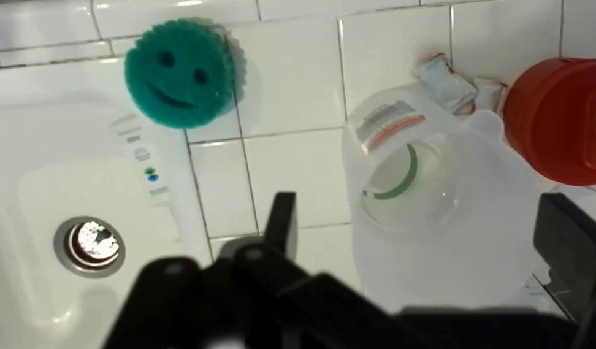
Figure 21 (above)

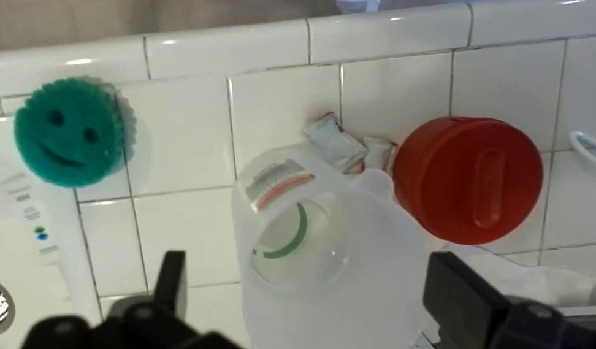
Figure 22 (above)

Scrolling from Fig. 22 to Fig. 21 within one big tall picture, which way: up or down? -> down
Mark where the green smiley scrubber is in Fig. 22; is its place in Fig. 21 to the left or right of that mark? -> right
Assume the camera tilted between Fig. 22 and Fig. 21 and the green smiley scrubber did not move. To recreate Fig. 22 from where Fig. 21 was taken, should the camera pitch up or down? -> up
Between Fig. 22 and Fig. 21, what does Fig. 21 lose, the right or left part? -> right
